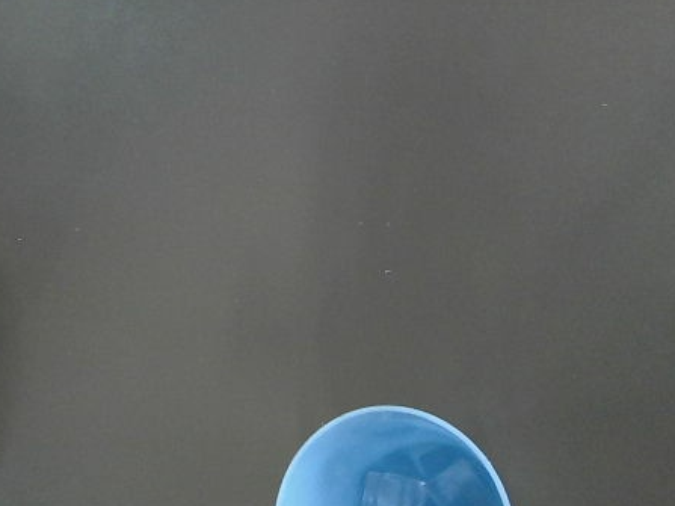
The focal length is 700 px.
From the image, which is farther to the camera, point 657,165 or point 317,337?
point 317,337

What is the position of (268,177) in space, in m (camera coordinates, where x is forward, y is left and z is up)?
(0.360, 0.036, 0.039)

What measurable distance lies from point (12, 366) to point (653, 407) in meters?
0.324

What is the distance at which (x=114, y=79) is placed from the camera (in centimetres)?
41.3

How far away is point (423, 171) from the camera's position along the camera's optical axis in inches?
13.11

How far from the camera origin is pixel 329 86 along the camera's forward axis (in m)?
0.362

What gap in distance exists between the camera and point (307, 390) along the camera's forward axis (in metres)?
0.323

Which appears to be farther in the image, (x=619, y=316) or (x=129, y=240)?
(x=129, y=240)

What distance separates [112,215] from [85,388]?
0.097 meters

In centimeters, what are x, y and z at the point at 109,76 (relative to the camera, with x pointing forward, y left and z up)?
(41.4, 13.6, 10.6)

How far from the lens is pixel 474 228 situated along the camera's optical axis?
31.8 cm

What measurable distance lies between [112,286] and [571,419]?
9.44 inches

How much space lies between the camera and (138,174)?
38.9 centimetres

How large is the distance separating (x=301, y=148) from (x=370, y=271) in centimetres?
7.6

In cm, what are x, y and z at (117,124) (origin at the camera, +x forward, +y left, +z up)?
(40.3, 12.8, 7.5)

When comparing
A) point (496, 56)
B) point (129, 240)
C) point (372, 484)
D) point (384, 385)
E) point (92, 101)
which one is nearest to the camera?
point (372, 484)

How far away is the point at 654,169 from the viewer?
0.984 feet

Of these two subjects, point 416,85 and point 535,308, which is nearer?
point 535,308

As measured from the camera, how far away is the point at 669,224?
0.292 m

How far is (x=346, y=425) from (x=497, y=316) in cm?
10.2

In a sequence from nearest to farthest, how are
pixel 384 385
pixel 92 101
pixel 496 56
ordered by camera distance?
1. pixel 384 385
2. pixel 496 56
3. pixel 92 101

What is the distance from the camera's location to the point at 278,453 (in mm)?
320

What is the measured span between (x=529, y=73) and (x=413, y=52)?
58 mm
